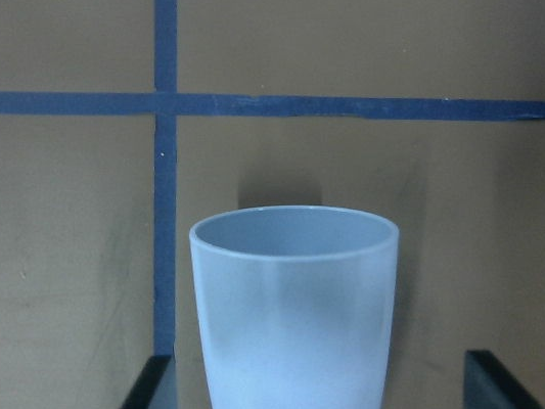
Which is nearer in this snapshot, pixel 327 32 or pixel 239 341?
pixel 239 341

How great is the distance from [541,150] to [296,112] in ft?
0.362

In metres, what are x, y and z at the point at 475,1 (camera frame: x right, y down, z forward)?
(0.087, -0.087, 0.197)

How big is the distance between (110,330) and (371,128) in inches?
5.66

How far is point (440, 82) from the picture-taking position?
200 mm

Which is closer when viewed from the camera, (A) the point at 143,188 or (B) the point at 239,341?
(B) the point at 239,341

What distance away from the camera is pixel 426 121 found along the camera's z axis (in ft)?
0.664

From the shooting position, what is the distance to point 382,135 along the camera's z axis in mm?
203

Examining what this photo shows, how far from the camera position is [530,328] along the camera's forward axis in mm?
215

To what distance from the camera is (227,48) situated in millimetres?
196

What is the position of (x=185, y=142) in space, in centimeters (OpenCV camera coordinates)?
(-3.7, -2.6, 20.1)

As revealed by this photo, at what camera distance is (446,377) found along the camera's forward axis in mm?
217

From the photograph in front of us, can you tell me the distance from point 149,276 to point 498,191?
15.8cm

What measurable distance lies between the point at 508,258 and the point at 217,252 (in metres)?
0.138

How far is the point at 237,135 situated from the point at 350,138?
0.159 feet

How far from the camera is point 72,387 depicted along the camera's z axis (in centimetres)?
21.3

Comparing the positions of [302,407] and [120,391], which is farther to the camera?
[120,391]

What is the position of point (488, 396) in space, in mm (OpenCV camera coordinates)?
(58, 52, 128)

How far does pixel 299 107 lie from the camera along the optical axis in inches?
7.88

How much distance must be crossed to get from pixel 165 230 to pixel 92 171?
0.129 ft

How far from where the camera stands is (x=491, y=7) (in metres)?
0.197
